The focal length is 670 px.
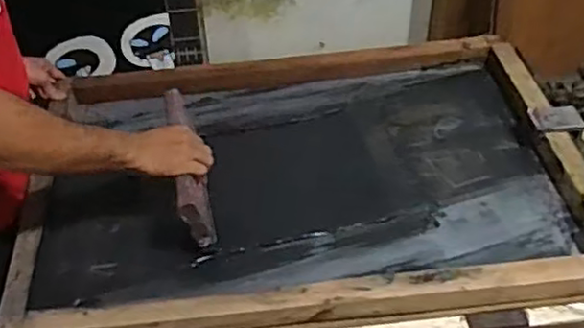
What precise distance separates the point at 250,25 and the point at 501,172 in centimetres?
147.7

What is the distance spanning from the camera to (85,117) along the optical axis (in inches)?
49.04

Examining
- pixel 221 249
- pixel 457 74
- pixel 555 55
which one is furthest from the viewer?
pixel 555 55

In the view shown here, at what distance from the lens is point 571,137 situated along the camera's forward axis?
3.674 feet

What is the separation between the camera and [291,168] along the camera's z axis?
1114 mm

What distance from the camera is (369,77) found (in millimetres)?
1291

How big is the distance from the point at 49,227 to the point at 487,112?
2.517ft

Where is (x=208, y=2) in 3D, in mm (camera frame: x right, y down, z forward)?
(-293, -564, 2318)

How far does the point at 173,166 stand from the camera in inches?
37.45

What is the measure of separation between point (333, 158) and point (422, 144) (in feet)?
0.514

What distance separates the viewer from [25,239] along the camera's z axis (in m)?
0.967

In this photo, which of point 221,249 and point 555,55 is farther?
point 555,55

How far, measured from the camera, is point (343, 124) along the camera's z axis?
1195 millimetres

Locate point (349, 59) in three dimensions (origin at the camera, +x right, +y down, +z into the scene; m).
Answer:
(0.111, -0.204, 1.319)

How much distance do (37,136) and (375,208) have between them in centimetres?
51.9

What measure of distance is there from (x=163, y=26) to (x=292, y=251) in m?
1.464

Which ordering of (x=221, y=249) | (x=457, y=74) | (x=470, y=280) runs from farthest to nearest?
1. (x=457, y=74)
2. (x=221, y=249)
3. (x=470, y=280)

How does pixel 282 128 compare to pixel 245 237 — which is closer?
pixel 245 237

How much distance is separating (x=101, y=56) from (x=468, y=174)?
1557 mm

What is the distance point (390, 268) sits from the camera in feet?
3.097

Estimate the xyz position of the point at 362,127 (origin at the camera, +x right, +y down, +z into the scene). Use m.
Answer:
(0.122, -0.065, 1.188)

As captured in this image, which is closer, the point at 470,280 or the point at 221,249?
the point at 470,280

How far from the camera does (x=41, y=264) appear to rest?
37.43 inches
